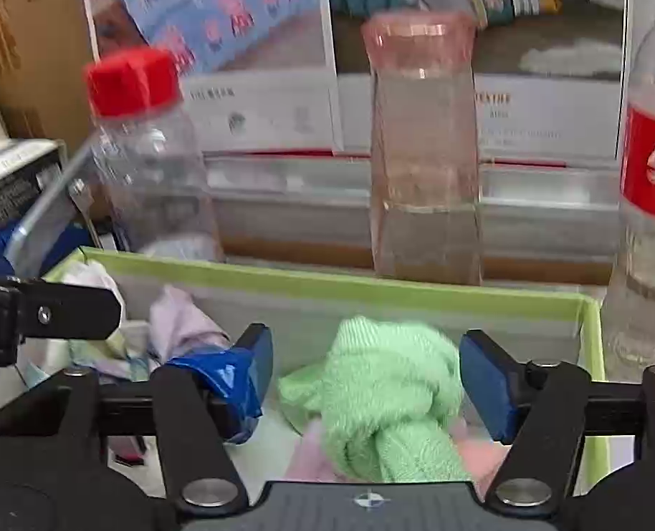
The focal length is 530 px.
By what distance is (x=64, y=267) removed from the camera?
28.0cm

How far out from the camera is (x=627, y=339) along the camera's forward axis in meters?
0.254

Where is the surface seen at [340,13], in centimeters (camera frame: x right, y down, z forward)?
(0.7, -16.4, 32.4)

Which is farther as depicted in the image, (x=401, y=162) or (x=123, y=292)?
(x=123, y=292)

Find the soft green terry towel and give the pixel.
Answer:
(393,401)

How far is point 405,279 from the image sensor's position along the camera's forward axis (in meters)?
0.273

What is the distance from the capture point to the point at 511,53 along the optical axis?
0.308m

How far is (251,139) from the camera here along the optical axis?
392mm

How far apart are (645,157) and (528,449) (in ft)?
0.585

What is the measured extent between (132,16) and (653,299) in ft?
1.310

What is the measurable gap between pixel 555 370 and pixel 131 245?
0.275m

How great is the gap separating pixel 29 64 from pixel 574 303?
1.654 ft

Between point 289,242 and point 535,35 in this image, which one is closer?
point 535,35

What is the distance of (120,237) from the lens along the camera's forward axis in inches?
12.47

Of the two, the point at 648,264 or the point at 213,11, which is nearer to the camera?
the point at 648,264

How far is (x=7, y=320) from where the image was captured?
0.382 ft

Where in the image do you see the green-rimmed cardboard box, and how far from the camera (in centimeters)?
(338,300), 24.4 centimeters

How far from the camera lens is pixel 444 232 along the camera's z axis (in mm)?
256

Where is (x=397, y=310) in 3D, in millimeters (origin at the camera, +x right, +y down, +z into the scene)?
(31, 20, 235)
